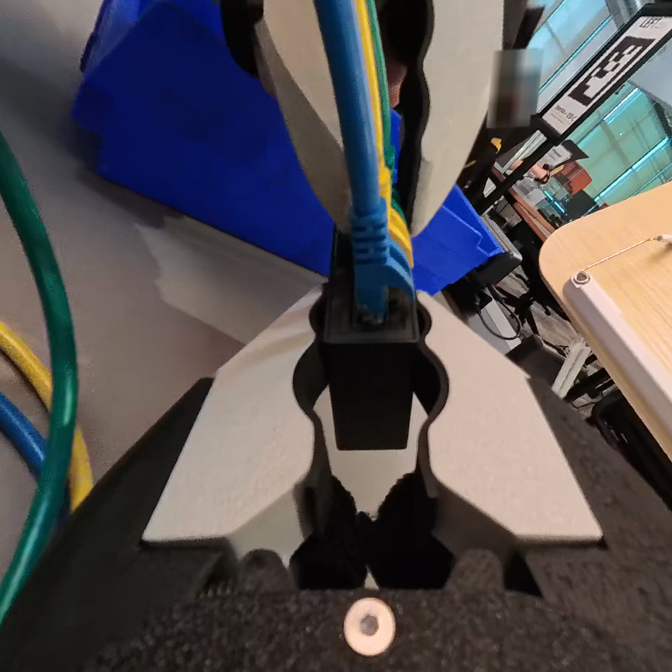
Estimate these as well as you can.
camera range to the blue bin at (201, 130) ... 23 centimetres
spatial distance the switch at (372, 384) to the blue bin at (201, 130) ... 19 centimetres
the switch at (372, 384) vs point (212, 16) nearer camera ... The switch at (372, 384)
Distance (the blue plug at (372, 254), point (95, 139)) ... 25 centimetres
